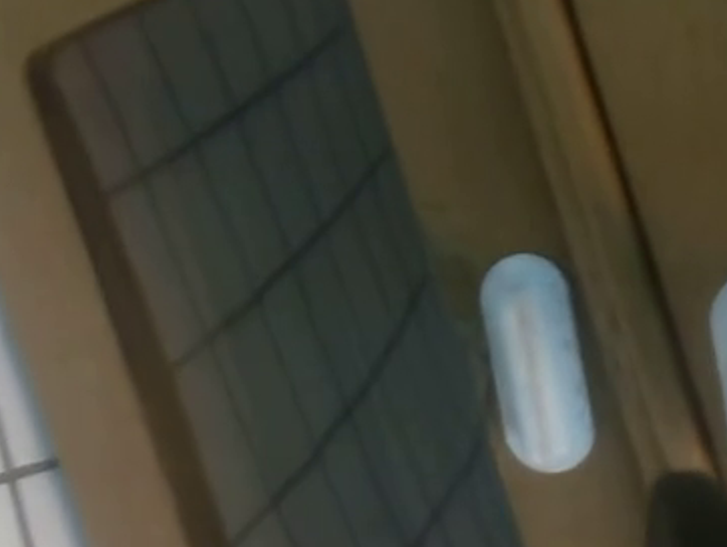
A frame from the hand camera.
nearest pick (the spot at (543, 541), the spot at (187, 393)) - The spot at (543, 541)
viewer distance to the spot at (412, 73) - 216 millimetres
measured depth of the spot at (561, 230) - 208 millimetres
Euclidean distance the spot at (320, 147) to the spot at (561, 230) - 52 millimetres
